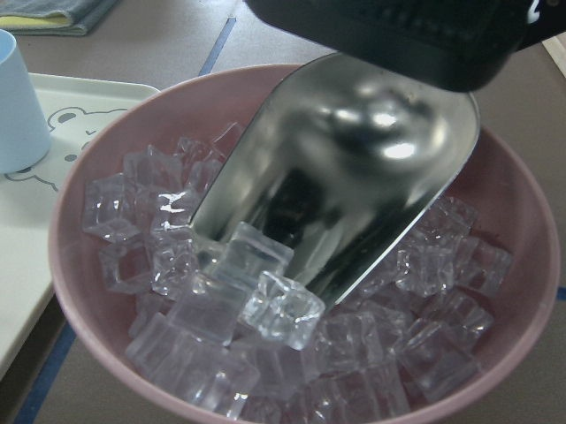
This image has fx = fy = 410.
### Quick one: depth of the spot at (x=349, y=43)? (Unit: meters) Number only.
0.091

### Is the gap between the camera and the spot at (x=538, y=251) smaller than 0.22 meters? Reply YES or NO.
YES

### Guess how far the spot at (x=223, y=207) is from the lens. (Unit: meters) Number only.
0.183

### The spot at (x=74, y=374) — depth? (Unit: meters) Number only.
0.219

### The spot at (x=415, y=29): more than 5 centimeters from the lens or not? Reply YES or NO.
YES

